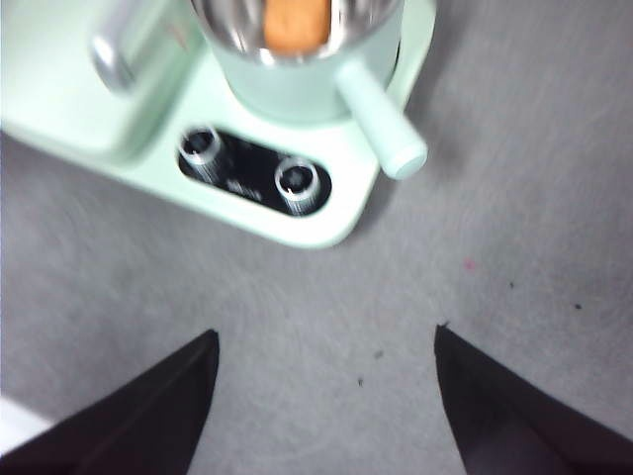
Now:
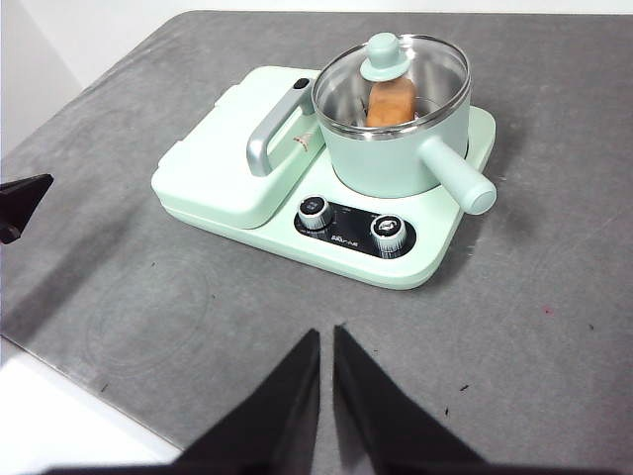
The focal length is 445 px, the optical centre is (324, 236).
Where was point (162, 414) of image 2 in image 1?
[46, 395]
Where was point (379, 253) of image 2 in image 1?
[288, 211]
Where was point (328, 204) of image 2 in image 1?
[221, 137]
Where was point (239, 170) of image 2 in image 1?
[90, 85]
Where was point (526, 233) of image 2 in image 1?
[456, 166]
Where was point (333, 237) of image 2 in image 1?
[230, 183]
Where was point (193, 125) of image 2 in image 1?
out of view
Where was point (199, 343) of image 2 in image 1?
[77, 309]
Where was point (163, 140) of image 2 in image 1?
out of view
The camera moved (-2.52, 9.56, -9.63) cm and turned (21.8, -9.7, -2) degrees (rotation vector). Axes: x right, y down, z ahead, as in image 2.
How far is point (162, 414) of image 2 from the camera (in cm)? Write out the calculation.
Same point in image 1: (46, 395)
Lens distortion: small
Corrected for the turn = (46, 395) rotated by (-21.8, 9.7, 2) degrees = (84, 587)
Shift in y = 587 - 414 = 173 px
Pixels from centre = 587 - 236 = 351 px
Depth = (focal length * move down - pixels from centre * move ahead) / shift = (445 * 9.56 - 351 * (-9.63)) / 173 = (4254.2 - (-3380.13)) / 173 = 7634.33 / 173 = 44.1 cm
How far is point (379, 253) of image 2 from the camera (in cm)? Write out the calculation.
Same point in image 1: (288, 211)
Lens distortion: small
Corrected for the turn = (288, 211) rotated by (-21.8, 9.7, 2) degrees = (362, 386)
Shift in y = 386 - 253 = 133 px
Pixels from centre = 386 - 236 = 150 px
Depth = (focal length * move down - pixels from centre * move ahead) / shift = (445 * 9.56 - 150 * (-9.63)) / 133 = (4254.2 - (-1444.5)) / 133 = 5698.7 / 133 = 42.8 cm
